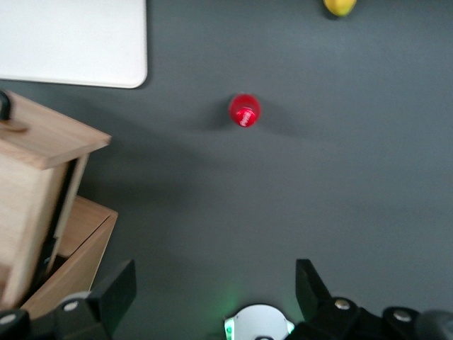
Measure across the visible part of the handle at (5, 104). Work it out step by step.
True size ≈ 3.0 cm
Endpoints: (5, 93), (5, 120)
Size in pixels = 120 - 93 = 27 px
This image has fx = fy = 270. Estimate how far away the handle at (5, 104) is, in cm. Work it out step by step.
Depth = focal length · true size / size in pixels = 270 · 3.0 / 27 = 30.0 cm
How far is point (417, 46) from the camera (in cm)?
51.8
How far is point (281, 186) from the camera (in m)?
0.61
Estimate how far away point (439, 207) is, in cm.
62.9
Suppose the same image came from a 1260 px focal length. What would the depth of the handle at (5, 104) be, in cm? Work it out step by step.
Depth = focal length · true size / size in pixels = 1260 · 3.0 / 27 = 140.0 cm
